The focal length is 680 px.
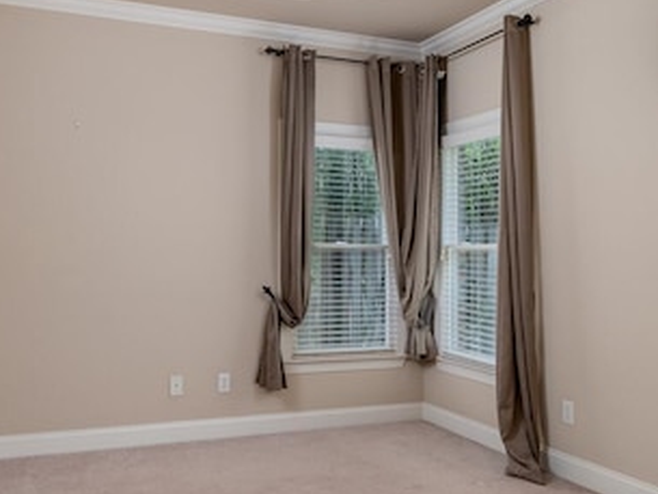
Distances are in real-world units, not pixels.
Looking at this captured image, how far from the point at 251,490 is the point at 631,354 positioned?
2.07 meters

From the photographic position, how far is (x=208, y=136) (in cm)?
456

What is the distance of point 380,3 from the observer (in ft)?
14.2

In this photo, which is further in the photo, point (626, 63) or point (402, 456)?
point (402, 456)

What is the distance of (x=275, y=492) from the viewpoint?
354 centimetres

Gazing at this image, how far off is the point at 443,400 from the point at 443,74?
7.71ft

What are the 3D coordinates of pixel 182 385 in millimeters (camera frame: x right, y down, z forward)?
(-979, 919, 4447)

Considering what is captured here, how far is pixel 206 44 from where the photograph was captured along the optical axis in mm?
4559

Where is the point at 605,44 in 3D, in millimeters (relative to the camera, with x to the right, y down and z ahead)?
(1433, -1056, 3654)

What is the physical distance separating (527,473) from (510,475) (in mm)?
101

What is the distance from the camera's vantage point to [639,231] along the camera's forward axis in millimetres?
3473

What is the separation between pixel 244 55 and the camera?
4.67 m

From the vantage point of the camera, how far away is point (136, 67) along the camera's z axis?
4.36m

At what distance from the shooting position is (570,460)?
3834 millimetres

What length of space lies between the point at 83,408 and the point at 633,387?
316cm

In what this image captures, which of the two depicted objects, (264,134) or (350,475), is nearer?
(350,475)

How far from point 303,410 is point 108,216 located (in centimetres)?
189

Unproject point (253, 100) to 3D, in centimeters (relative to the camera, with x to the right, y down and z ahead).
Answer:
(-53, -101, 469)

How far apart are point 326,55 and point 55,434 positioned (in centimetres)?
315

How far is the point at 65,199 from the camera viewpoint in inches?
164
